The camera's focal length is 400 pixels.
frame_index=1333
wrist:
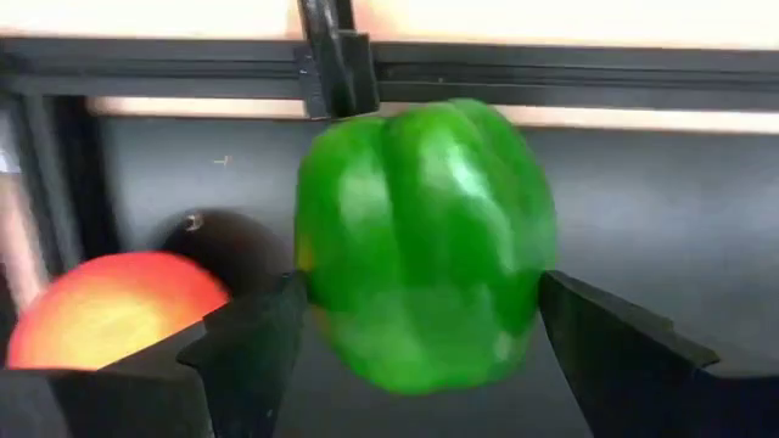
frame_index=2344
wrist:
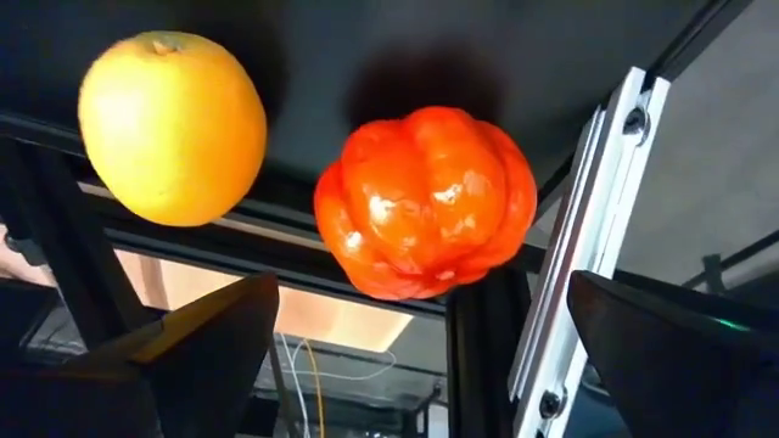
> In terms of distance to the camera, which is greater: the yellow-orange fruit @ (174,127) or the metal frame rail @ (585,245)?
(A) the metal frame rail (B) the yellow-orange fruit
(A) the metal frame rail
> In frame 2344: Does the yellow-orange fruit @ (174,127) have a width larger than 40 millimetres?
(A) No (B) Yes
(B) Yes
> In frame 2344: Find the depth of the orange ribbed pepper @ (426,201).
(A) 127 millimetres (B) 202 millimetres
(A) 127 millimetres
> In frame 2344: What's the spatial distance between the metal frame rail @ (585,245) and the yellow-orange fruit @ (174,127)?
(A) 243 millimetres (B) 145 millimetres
(B) 145 millimetres
